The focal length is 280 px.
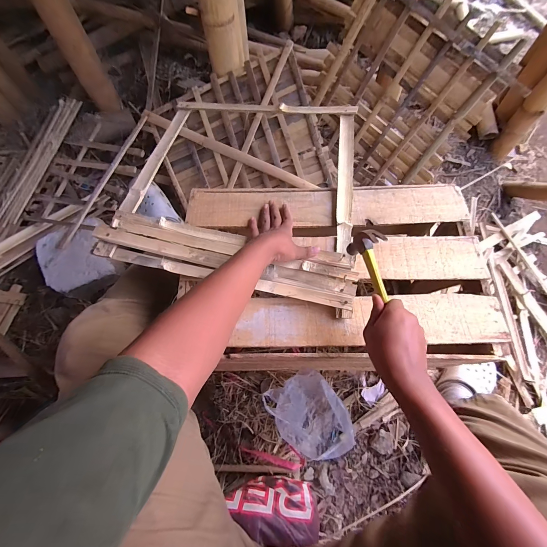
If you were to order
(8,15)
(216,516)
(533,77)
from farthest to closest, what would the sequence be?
(8,15)
(533,77)
(216,516)

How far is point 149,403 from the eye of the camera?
0.763 ft

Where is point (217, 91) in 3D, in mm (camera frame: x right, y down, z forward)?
(-179, -578, 888)

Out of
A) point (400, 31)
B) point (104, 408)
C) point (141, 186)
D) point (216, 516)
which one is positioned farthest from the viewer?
point (400, 31)

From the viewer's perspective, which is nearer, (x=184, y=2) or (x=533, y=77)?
(x=533, y=77)

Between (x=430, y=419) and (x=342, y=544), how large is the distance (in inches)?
9.39

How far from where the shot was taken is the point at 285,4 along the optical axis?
1.257 meters

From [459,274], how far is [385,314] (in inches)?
9.50

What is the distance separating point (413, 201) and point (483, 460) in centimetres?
47.3

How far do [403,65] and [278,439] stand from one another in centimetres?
110.8

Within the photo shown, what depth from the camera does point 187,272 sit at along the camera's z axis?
0.542 metres

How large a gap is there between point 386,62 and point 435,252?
0.666 m

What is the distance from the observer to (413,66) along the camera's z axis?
0.812 m

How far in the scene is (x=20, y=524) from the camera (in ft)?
0.507

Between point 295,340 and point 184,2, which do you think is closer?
point 295,340

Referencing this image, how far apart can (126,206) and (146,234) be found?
10.3 centimetres

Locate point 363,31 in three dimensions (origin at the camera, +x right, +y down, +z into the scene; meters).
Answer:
(0.272, -0.733, 0.845)

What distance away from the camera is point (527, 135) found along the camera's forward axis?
1.167m

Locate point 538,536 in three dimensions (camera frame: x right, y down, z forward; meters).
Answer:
(0.223, 0.221, 0.235)

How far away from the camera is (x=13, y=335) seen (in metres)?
0.800

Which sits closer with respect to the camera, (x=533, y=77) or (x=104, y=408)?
(x=104, y=408)

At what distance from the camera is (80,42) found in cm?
90.7

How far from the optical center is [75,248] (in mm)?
800
